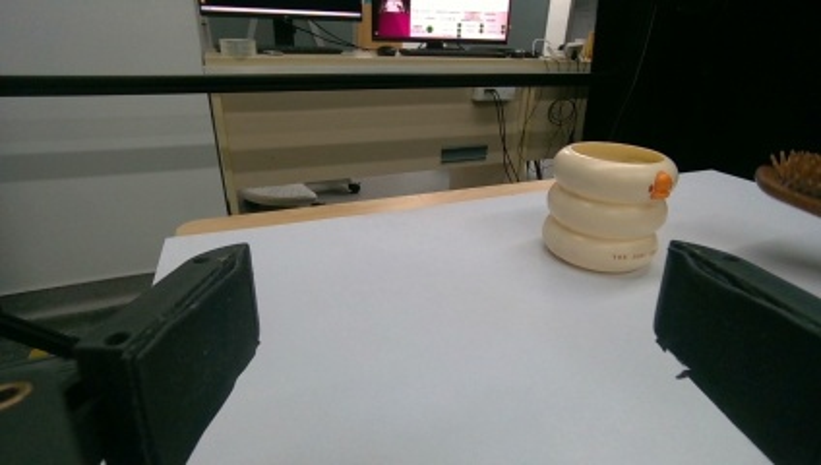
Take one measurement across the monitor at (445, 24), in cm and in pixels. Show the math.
Real size ≈ 60.2 cm
Edges: (372, 24), (508, 24)
Size in pixels = 508 − 372 = 136 px
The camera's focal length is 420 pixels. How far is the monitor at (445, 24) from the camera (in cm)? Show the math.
Distance = focal length × real size ÷ size in pixels = 420 × 60.2 ÷ 136 = 185.9 cm
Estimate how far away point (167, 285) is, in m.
0.070
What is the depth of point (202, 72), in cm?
124.9
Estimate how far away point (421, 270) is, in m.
0.373
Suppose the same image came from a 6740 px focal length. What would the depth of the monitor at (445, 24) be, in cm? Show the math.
Distance = focal length × real size ÷ size in pixels = 6740 × 60.2 ÷ 136 = 2983.4 cm
